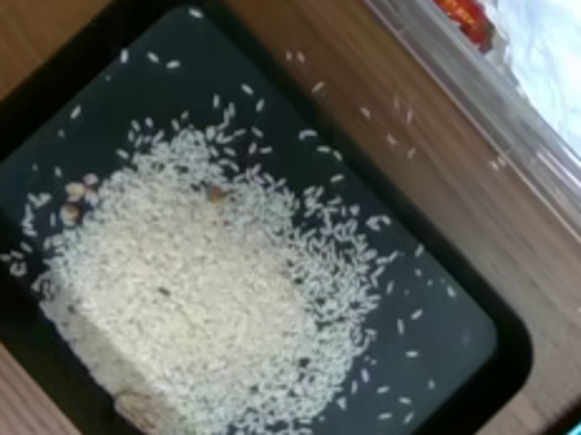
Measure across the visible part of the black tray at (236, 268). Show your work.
Real size ≈ 20.0 cm
Opposite edges: (73, 420), (360, 154)
Size in pixels = sqrt((360 - 73)^2 + (420 - 154)^2) = 391 px
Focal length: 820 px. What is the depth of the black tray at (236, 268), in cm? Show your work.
Distance = focal length * real size / size in pixels = 820 * 20.0 / 391 = 41.9 cm
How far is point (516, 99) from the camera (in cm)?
33.9
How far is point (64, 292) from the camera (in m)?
0.421
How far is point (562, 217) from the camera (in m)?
0.433
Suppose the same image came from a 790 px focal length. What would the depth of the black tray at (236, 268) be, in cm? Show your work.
Distance = focal length * real size / size in pixels = 790 * 20.0 / 391 = 40.4 cm
